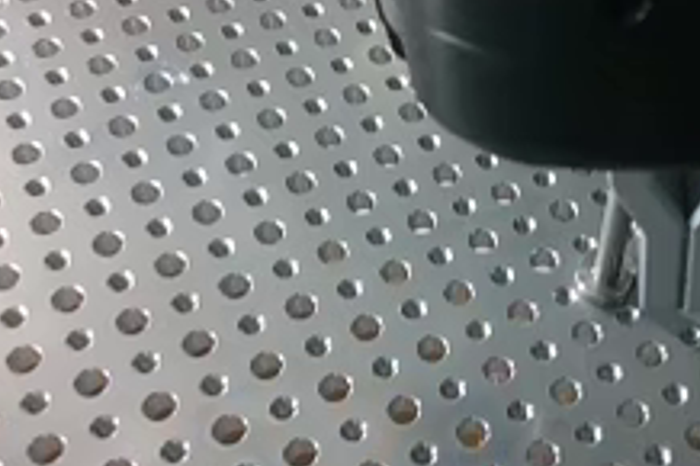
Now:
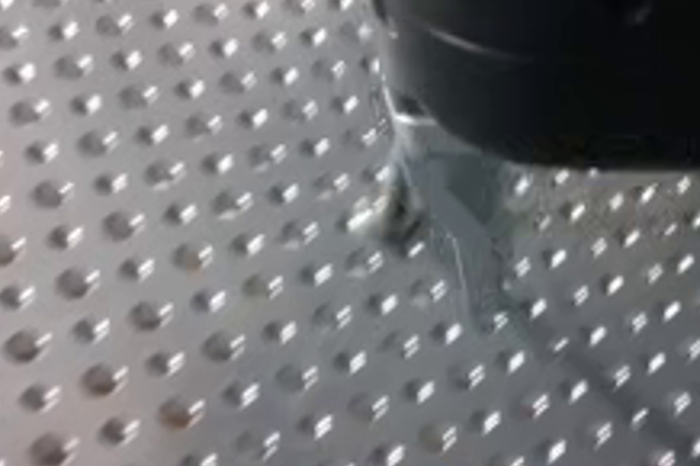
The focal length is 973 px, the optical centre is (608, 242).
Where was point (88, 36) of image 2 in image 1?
[312, 147]
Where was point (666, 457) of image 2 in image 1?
out of view
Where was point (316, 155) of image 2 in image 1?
[528, 231]
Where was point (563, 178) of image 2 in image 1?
out of view
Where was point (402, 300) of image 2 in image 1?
[630, 365]
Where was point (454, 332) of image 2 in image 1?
[684, 390]
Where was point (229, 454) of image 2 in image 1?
out of view
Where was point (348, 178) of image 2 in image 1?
[561, 250]
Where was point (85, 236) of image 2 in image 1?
[335, 339]
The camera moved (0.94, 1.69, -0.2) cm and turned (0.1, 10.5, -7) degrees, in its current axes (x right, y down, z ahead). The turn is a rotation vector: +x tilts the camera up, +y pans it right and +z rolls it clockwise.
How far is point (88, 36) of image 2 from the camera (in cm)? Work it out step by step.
Same point in image 1: (312, 147)
Lens distortion: small
Corrected for the turn = (312, 147) rotated by (-0.1, -10.5, 7) degrees = (119, 92)
Shift in y = 92 - 36 = 56 px
Pixels from centre = 92 - 242 = -150 px
Depth = (focal length * move down - pixels from centre * move ahead) / shift = (973 * 1.69 - (-150) * (-0.2)) / 56 = (1644.37 - 30) / 56 = 1614.37 / 56 = 28.8 cm
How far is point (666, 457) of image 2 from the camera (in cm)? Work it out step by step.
Same point in image 1: out of view, so can't triangulate
Depth: about 28.1 cm
